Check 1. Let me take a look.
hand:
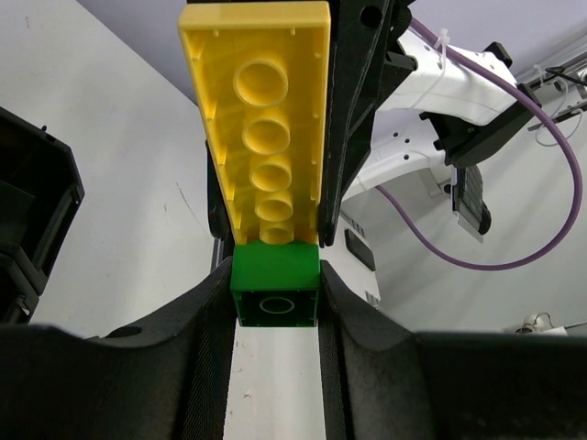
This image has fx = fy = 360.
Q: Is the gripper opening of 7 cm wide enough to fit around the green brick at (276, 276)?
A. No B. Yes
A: B
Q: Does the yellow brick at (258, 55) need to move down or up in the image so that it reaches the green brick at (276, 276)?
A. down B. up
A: A
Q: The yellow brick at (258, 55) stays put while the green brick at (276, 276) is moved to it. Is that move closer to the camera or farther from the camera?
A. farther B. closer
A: B
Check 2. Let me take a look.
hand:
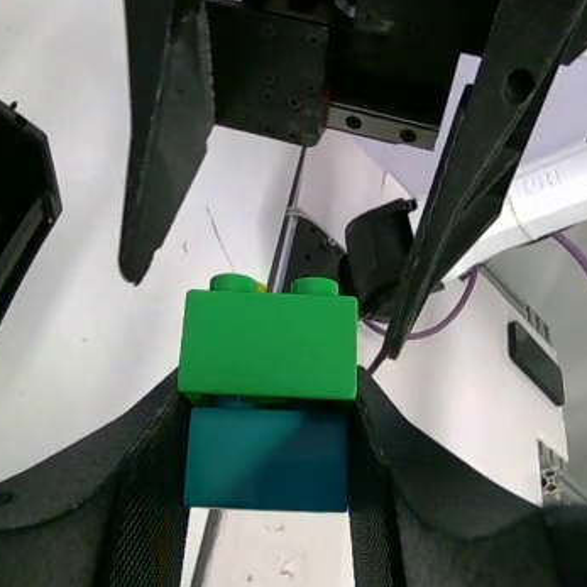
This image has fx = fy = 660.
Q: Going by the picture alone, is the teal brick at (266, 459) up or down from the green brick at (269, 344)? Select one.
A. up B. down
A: B
